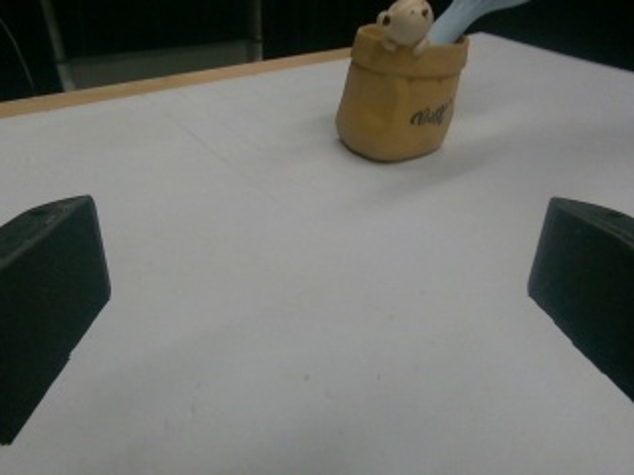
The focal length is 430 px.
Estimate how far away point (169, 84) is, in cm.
43.1
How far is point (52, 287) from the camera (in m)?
0.071
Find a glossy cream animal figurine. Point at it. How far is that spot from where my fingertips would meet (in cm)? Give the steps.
Where the fingertips would meet: pixel (317, 219), depth ≈ 10.8 cm
Glossy cream animal figurine: pixel (407, 20), depth ≈ 24.2 cm
Forward = object depth - fingertip depth = 24.2 - 10.8 = 13.4 cm
Right of the fingertips ≈ 5.7 cm
Down from the fingertips ≈ -11.9 cm
Total distance = √(forward² + right² + down²) = √(13.4² + 5.7² + (-11.9)²) = 18.8 cm
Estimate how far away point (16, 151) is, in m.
0.292
